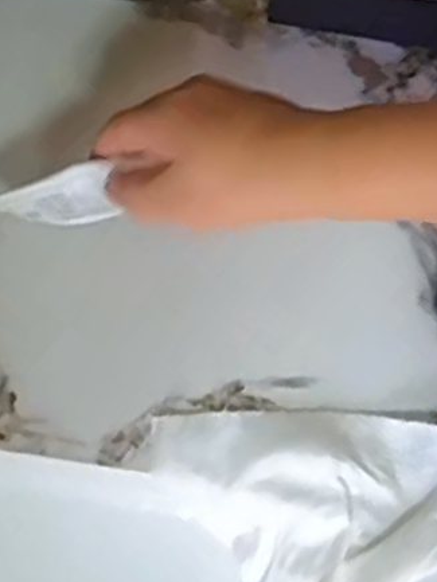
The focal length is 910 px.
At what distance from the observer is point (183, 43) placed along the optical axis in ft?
1.82

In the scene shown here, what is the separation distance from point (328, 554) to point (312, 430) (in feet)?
0.23

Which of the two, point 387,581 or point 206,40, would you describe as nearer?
point 387,581

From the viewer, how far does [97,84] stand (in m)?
0.55

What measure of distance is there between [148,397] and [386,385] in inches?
5.40

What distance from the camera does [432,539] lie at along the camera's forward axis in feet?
1.64

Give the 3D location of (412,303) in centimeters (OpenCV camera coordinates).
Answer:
(11.3, 0.7, 52.2)

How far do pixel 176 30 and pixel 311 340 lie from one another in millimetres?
208

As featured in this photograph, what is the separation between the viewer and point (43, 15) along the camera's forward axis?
0.56 metres

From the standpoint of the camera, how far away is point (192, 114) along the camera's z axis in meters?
0.41

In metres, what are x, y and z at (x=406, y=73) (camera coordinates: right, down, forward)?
(0.117, -0.136, 0.553)

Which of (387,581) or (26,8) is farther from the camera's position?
(26,8)

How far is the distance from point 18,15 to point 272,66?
16.0cm

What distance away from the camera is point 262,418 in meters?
0.51

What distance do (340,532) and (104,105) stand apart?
288mm

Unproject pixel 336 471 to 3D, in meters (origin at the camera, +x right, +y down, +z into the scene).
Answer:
(0.066, 0.100, 0.505)

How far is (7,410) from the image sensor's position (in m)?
0.52

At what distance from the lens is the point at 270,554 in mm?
539

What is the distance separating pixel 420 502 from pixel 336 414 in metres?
0.07

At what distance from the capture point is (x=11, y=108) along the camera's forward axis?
0.56 metres

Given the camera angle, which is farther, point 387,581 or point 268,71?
point 268,71
